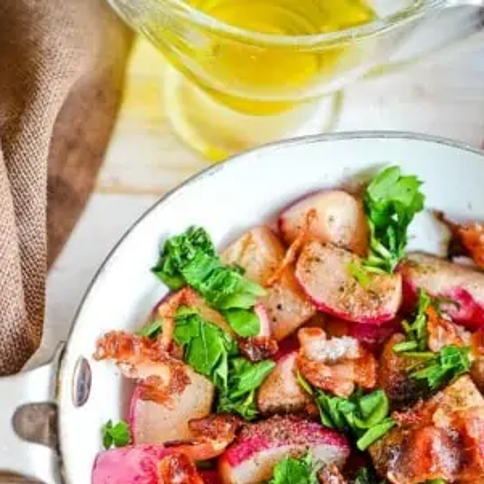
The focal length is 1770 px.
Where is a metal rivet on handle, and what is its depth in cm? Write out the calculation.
Location: (82, 381)
Edges: (79, 406), (84, 357)
Apparent size = √((84 − 79)² + (406 − 357)²) = 49 px
True size ≈ 1.2 cm
Depth = focal length × true size / apparent size = 1770 × 1.2 / 49 = 43.3 cm
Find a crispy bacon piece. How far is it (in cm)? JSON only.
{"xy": [439, 438], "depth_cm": 43.0}
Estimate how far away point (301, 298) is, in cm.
45.9
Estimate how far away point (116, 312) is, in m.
0.451
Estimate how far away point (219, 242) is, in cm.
47.0
